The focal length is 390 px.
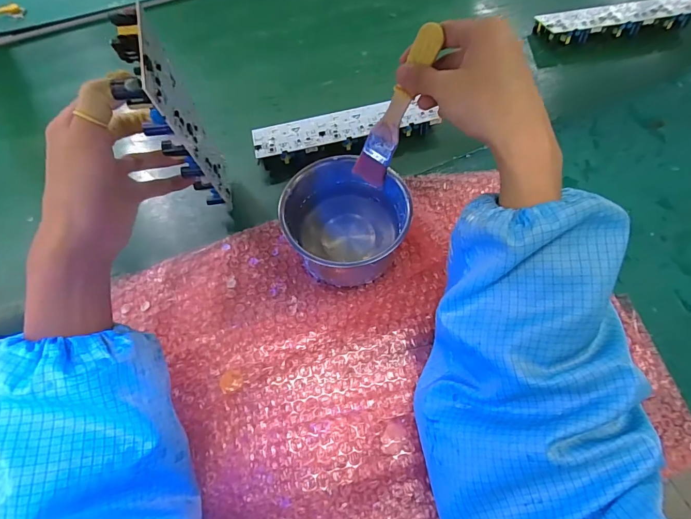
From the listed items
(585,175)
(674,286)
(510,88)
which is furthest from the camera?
(585,175)

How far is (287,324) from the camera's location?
0.374m

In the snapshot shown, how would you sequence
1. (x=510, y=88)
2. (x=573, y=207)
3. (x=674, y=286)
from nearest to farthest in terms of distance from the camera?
(x=573, y=207) < (x=510, y=88) < (x=674, y=286)

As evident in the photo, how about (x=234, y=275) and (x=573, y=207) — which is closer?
(x=573, y=207)

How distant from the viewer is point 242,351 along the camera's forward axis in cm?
36.6

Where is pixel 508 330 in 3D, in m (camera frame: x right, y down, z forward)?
(0.108, 0.047, 0.253)

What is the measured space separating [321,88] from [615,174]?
1.316 ft

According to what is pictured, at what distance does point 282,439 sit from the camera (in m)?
0.340

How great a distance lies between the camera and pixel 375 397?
34.8 centimetres

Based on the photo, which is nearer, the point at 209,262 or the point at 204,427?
the point at 204,427

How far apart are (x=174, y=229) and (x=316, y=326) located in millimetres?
215

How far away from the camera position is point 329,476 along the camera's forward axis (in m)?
0.327

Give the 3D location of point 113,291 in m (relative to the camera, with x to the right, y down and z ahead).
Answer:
(-0.231, 0.032, 0.394)

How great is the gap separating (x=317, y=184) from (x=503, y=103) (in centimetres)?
20.4

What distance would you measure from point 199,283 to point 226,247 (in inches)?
1.80

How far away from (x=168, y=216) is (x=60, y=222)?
0.204 m

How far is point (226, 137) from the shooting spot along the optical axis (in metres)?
0.510

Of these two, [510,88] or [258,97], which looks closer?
[510,88]

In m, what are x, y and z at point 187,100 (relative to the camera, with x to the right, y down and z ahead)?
(-0.133, -0.134, 0.328)

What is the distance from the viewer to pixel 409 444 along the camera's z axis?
334mm

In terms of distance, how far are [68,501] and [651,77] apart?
748 mm

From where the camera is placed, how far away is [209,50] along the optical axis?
566 mm

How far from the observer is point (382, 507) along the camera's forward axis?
0.319 m
